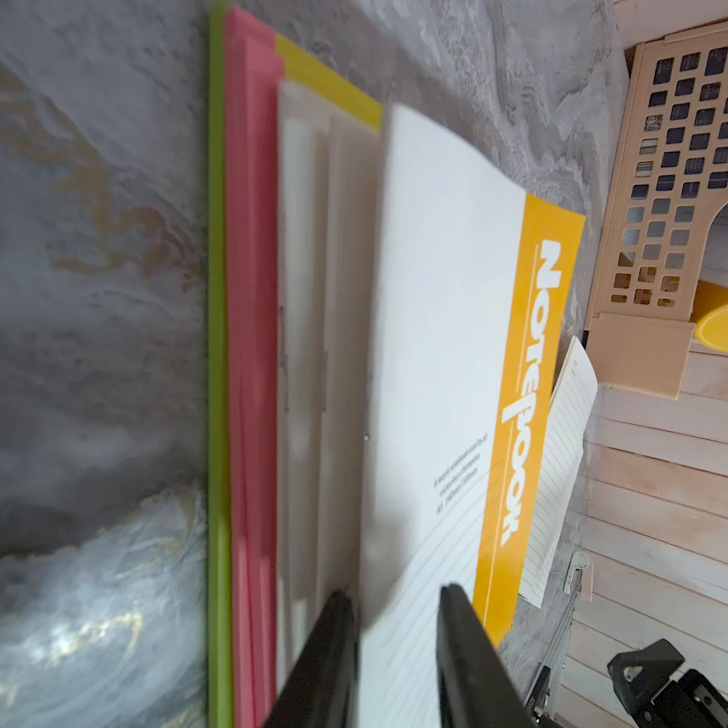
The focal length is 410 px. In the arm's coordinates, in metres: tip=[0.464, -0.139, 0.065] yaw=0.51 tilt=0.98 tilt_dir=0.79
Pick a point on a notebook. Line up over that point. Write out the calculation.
Notebook: pixel (575, 390)
Where the gripper would land: (392, 600)
Offset right in the picture ≈ 0.312 m
Offset up in the picture ≈ -0.029 m, ignoring height (the point only appears above the landing spot because of the viewpoint)
Picture right, in the arm's axes = (cos(yaw), sin(yaw)) = (cos(0.51), sin(0.51)) = (0.873, 0.488)
Picture up, in the arm's axes = (-sin(yaw), cos(yaw)) = (-0.488, 0.873)
Move = offset right * picture right + offset up * picture up = 0.312 * (0.873, 0.488) + (-0.029) * (-0.488, 0.873) = (0.287, 0.127) m
Target = tip + move = (0.464, -0.139) + (0.287, 0.127) = (0.751, -0.012) m
Distance to move = sqrt(0.287^2 + 0.127^2) = 0.314 m
Already lined up (within 0.02 m)? 0.314 >= 0.02, so no
